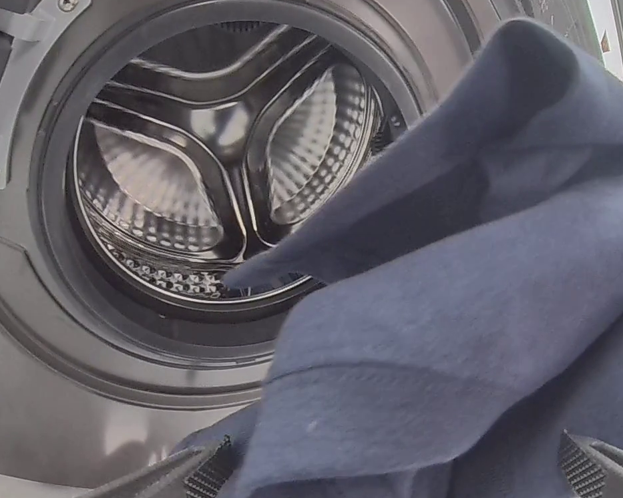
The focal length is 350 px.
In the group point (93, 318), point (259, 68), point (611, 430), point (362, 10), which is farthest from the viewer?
point (259, 68)

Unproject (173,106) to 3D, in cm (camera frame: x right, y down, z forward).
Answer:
(-19.4, -19.3, 45.7)

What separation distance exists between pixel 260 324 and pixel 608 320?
34.7 cm

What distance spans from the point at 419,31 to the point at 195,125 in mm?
350

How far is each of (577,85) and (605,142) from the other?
3.3 centimetres

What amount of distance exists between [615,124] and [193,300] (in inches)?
15.21

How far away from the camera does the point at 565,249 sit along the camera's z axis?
7.0 cm

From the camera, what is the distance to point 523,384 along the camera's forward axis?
2.67 inches

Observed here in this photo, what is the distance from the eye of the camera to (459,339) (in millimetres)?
67

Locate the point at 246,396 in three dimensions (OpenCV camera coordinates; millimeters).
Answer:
(-79, 167, 381)

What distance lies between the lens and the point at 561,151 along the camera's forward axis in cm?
8.1

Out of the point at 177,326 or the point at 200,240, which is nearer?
the point at 177,326

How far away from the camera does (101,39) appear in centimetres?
17.5

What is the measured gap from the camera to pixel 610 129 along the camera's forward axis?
0.240 feet

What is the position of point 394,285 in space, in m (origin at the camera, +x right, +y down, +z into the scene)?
(0.019, 0.009, 0.080)

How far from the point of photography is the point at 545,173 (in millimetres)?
85

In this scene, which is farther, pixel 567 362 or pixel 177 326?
pixel 177 326

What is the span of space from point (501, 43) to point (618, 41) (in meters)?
2.11

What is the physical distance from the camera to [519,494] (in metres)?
0.08

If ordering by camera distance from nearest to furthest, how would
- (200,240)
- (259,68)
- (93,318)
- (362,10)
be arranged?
(362,10) → (93,318) → (259,68) → (200,240)

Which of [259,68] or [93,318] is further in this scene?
[259,68]

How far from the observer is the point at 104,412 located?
1.052ft

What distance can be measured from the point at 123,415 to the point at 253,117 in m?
0.41
